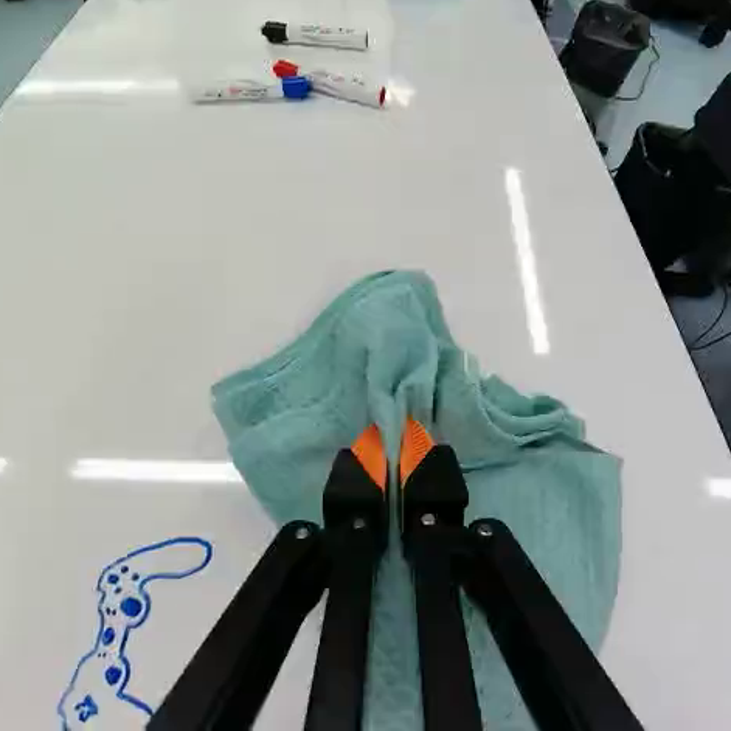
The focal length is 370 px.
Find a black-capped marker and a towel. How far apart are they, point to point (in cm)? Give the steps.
Black-capped marker: at (328, 39), depth ≈ 41.7 cm
Towel: at (545, 506), depth ≈ 19.7 cm
Offset across the image ≈ 47.8 cm
Depth offset = 41.7 − 19.7 = 22.0 cm
Total distance = √(offset across the image² + depth offset²) = √(47.8² + 22.0²) = 52.6 cm
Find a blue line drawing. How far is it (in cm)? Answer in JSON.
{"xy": [124, 616], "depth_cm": 17.9}
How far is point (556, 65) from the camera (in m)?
0.434
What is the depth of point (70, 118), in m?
0.346
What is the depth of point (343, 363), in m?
0.193
